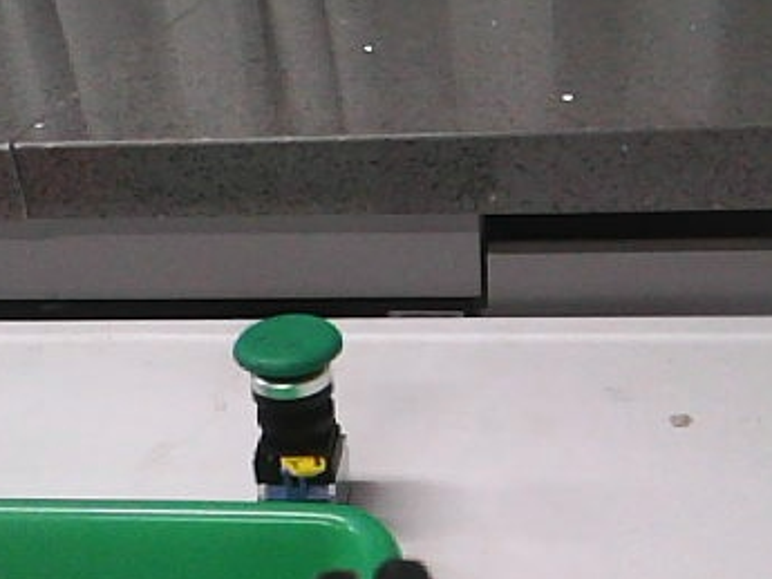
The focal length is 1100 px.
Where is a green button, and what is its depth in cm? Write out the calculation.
Position in the image: (289, 347)
Opposite edges: (236, 355), (340, 340)
Size in pixels = sqrt((340 - 236)^2 + (355 - 340)^2) = 105 px
Physical size: about 3.7 cm
Depth = focal length * physical size / size in pixels = 1100 * 3.7 / 105 = 38.8 cm
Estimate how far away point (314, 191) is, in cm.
52.6
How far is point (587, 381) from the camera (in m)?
0.496
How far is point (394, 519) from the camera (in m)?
0.419
